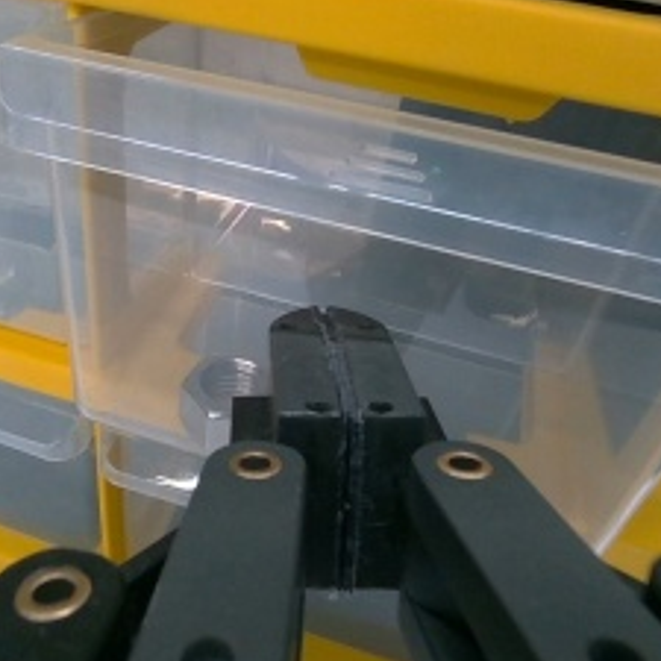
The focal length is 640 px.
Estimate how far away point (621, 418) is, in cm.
9.7
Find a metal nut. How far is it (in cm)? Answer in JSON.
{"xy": [224, 377], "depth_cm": 13.6}
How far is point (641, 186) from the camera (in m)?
0.083
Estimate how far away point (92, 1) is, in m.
0.105
